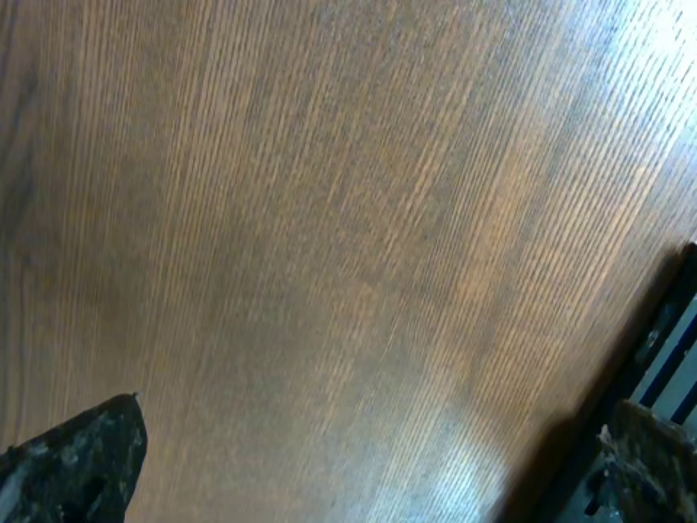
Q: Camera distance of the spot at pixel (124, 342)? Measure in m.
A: 0.276 m
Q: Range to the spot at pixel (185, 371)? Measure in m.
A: 0.279 m
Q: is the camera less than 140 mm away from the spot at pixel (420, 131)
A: no
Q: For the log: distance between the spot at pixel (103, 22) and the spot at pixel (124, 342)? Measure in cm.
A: 16.6 cm
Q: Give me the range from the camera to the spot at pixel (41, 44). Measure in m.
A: 0.220 m
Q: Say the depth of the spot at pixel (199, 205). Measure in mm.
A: 240 mm
